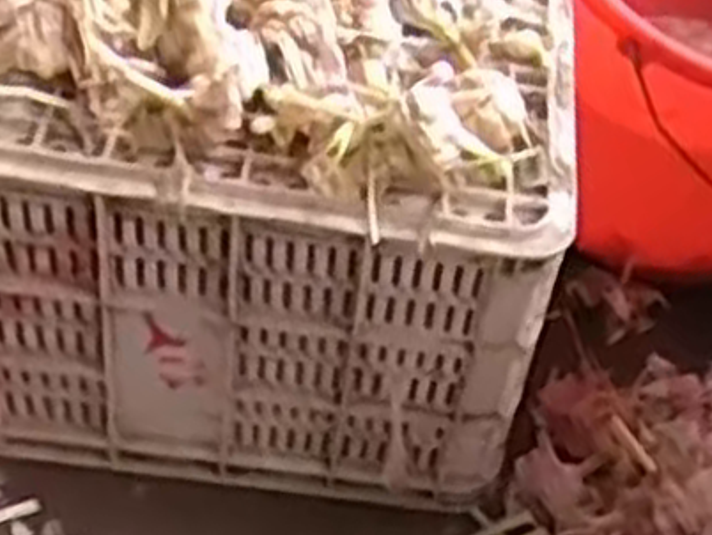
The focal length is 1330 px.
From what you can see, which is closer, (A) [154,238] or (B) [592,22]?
(A) [154,238]

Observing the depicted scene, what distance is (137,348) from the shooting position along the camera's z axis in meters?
0.956

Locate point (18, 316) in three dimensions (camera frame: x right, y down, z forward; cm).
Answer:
(-22.8, 3.4, 94.1)

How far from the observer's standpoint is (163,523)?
1021mm

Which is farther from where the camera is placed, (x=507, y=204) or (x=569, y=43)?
(x=569, y=43)

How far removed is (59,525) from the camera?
99.8 cm

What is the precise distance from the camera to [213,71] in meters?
0.861

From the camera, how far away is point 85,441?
1.022 metres

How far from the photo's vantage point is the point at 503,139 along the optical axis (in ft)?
2.892

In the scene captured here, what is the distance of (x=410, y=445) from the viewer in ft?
3.277

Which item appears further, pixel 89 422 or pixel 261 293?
pixel 89 422

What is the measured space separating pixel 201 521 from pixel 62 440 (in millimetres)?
119

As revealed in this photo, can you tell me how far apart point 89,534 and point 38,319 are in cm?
17.6

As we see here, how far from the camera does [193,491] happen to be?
1031 mm

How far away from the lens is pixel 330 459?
1019 mm

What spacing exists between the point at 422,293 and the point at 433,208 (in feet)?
0.225

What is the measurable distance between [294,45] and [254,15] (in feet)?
0.114

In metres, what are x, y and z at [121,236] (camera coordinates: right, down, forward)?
(-0.150, -0.019, 0.883)

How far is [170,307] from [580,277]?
415 millimetres

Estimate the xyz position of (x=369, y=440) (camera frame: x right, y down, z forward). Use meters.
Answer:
(0.010, 0.131, 1.005)

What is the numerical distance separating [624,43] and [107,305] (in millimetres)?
427
